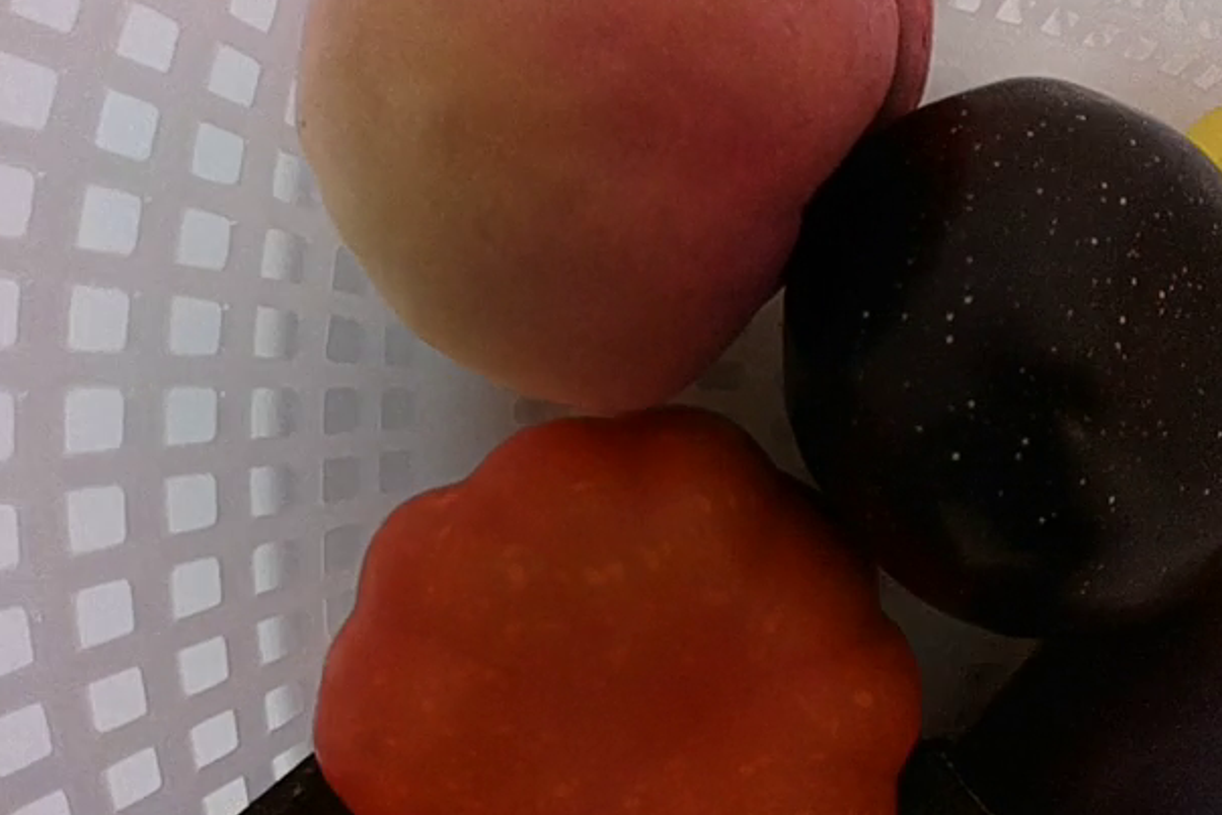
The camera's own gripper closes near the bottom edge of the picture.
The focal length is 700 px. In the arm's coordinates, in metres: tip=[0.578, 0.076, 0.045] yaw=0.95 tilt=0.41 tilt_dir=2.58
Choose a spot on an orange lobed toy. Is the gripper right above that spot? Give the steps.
Orange lobed toy: at (627, 684)
Where the gripper would land: (627, 796)
Gap right in the image ≈ 0.001 m
Gap up in the image ≈ 0.021 m
Image right, in the arm's axes = (cos(yaw), sin(yaw)) = (cos(0.95), sin(0.95)) = (0.582, 0.813)
Image up, in the arm's axes = (-sin(yaw), cos(yaw)) = (-0.813, 0.582)
Move = gap right · image right + gap up · image up = 0.001 · (0.582, 0.813) + 0.021 · (-0.813, 0.582) = (-0.016, 0.013) m
Goal = tip + move = (0.578, 0.076) + (-0.016, 0.013) = (0.562, 0.089) m
Distance to move = √((-0.016)² + 0.013²) = 0.021 m
Lined up (within 0.02 m)? 0.021 ≥ 0.02, so no
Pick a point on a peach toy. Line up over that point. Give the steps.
Peach toy: at (606, 136)
Where the gripper would land: (627, 796)
Gap right in the image ≈ 0.001 m
Gap up in the image ≈ 0.082 m
Image right, in the arm's axes = (cos(yaw), sin(yaw)) = (cos(0.95), sin(0.95)) = (0.582, 0.813)
Image up, in the arm's axes = (-sin(yaw), cos(yaw)) = (-0.813, 0.582)
Move = gap right · image right + gap up · image up = 0.001 · (0.582, 0.813) + 0.082 · (-0.813, 0.582) = (-0.066, 0.049) m
Goal = tip + move = (0.578, 0.076) + (-0.066, 0.049) = (0.512, 0.125) m
Distance to move = √((-0.066)² + 0.049²) = 0.082 m
Lined up to begin with (within 0.02 m)? 0.082 ≥ 0.02, so no
